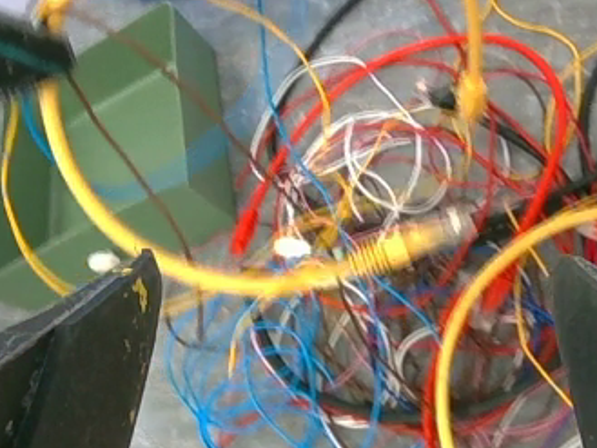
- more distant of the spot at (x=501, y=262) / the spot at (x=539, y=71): The spot at (x=539, y=71)
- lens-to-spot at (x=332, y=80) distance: 0.522 m
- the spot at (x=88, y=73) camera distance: 0.625 m
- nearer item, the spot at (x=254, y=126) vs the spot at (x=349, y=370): The spot at (x=349, y=370)
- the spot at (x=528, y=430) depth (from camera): 0.350 m
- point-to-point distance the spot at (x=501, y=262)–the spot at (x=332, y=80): 0.227 m
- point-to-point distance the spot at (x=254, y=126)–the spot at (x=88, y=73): 0.177 m
